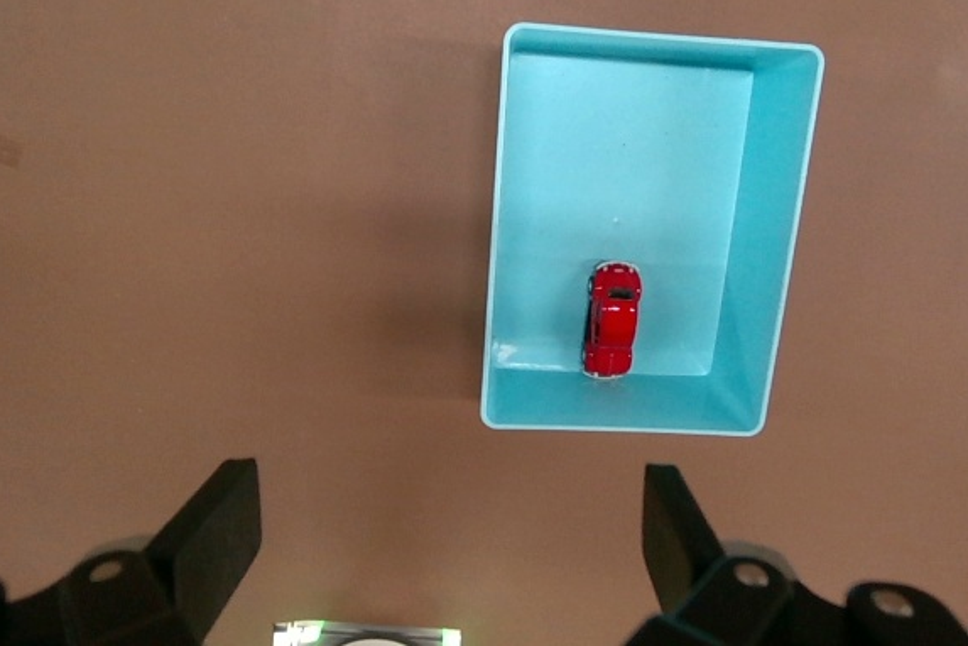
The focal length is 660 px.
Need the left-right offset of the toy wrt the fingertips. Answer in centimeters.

11.7 cm to the right or so.

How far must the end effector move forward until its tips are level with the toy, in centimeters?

Estimated 41.7 cm.

